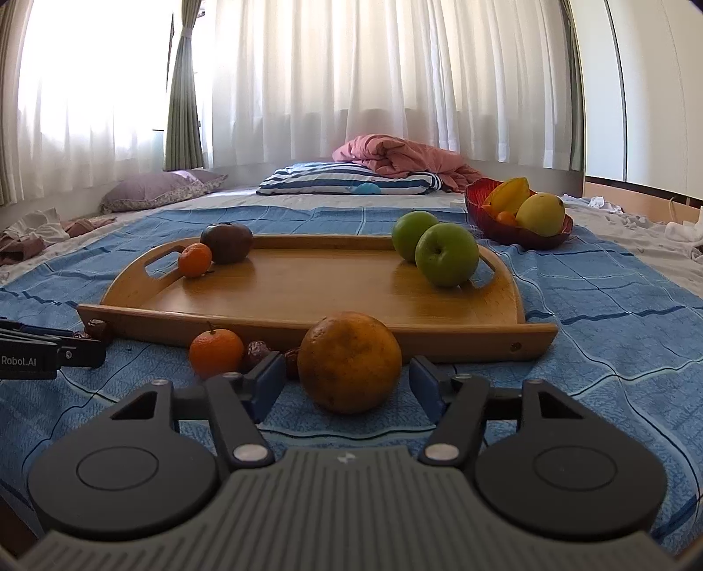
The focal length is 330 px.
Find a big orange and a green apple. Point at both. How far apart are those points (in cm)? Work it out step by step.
Big orange: pixel (350, 359), depth ≈ 14.7 cm
Green apple: pixel (447, 251), depth ≈ 27.3 cm
Gap in the image plane ≈ 10.5 cm
Depth gap = 27.3 − 14.7 = 12.6 cm
Distance = √(gap in the image plane² + depth gap²) = √(10.5² + 12.6²) = 16.4 cm
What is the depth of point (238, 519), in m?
0.038
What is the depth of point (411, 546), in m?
0.034
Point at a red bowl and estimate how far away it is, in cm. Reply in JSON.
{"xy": [477, 193], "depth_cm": 57.9}
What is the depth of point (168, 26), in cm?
138.4
